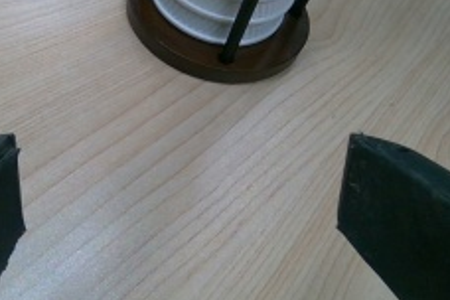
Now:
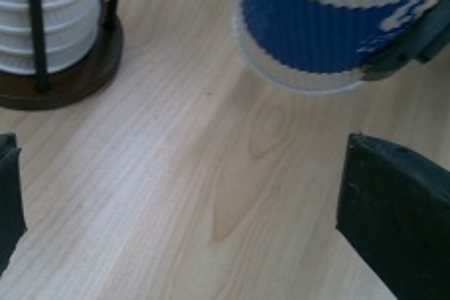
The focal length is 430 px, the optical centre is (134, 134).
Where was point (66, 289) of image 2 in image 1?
[231, 269]
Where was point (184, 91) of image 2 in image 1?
[365, 96]
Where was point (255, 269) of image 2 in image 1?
out of view
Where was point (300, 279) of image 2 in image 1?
out of view
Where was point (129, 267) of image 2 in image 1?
[298, 264]
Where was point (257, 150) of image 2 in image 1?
hidden
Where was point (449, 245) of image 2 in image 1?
on the gripper
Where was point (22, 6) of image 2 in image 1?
out of view
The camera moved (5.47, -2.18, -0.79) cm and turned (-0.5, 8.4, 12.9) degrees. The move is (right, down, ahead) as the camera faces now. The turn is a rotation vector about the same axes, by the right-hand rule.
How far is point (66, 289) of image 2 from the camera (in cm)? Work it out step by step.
Match in image 1: (231, 269)
Lens distortion: small
Without the rotation = (231, 269) rotated by (0.5, -8.4, -12.9) degrees = (193, 244)
Disparity in x = 193 - 66 = 127 px
Pixels from centre = 193 - 134 = 59 px
Depth = (focal length * move right - pixels from centre * move ahead) / disparity = (430 * 5.47 - 59 * (-0.79)) / 127 = (2352.1 - (-46.61)) / 127 = 2398.71 / 127 = 18.9 cm
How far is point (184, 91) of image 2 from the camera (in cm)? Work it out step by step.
Match in image 1: (365, 96)
Lens distortion: small
Without the rotation = (365, 96) rotated by (0.5, -8.4, -12.9) degrees = (276, 54)
Disparity in x = 276 - 184 = 92 px
Pixels from centre = 276 - 134 = 142 px
Depth = (focal length * move right - pixels from centre * move ahead) / disparity = (430 * 5.47 - 142 * (-0.79)) / 92 = (2352.1 - (-112.18)) / 92 = 2464.28 / 92 = 26.8 cm
